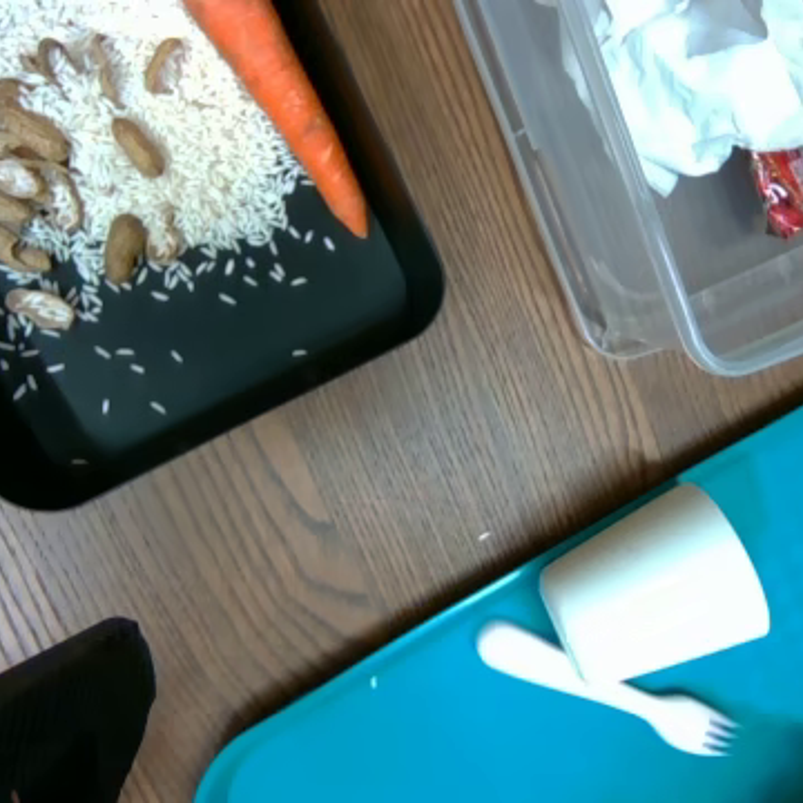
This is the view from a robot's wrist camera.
In the image from the wrist camera, what shift lines the gripper up on the teal tray @ [422, 728]?
Answer:
3.6 centimetres left, then 22.8 centimetres down
How much do the fingers need to go left or right to get in line with the white cup @ [652, 592]?
Answer:
6.9 centimetres right
Identify whether the black tray @ [52, 449] is left or right of the gripper in the image.
Answer:
Left
Up or down, and how much, to bring the fingers in line with the carrot @ [295, 108] in the wrist camera picture?
Answer:
5.2 centimetres up
